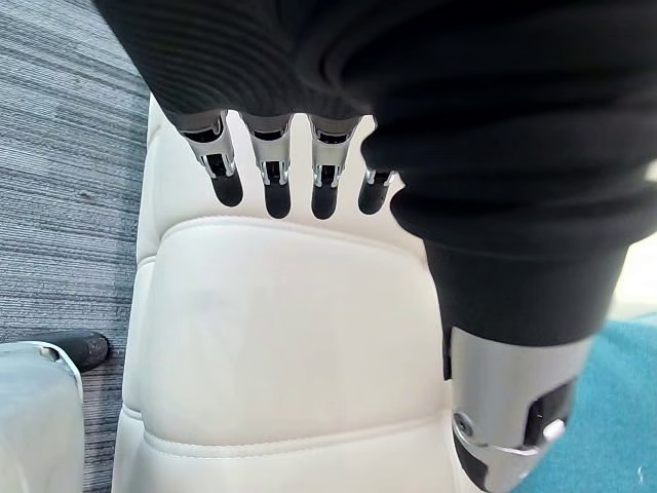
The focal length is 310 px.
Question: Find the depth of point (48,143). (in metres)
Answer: 0.541

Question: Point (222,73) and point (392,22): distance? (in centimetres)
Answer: 3.9

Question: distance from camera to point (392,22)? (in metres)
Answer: 0.048

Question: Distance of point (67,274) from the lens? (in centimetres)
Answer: 52.7

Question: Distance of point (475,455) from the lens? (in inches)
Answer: 3.3

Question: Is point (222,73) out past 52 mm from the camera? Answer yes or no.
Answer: Yes

